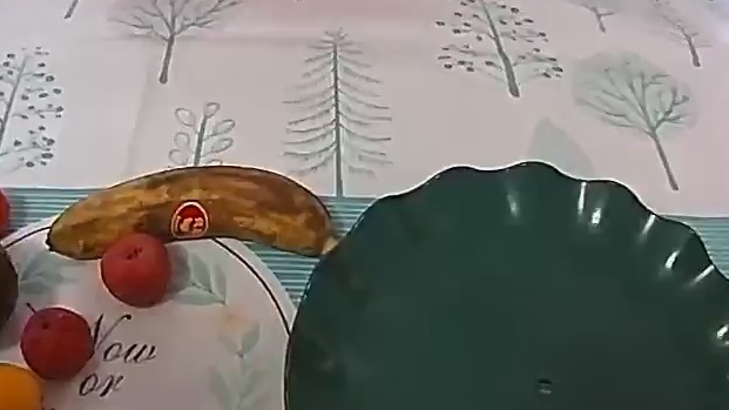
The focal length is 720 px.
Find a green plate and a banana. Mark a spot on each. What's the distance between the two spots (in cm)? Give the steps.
Green plate: at (503, 323), depth: about 33.4 cm
Banana: at (261, 207), depth: about 35.3 cm
Offset across the image: about 13.0 cm
Depth offset = 35.3 - 33.4 = 1.9 cm
Total distance = sqrt(offset across the image^2 + depth offset^2) = sqrt(13.0^2 + 1.9^2) = 13.1 cm
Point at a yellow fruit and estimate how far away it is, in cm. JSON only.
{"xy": [0, 392], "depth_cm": 30.2}
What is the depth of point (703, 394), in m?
0.301
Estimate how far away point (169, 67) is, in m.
0.456
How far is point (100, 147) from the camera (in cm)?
41.7
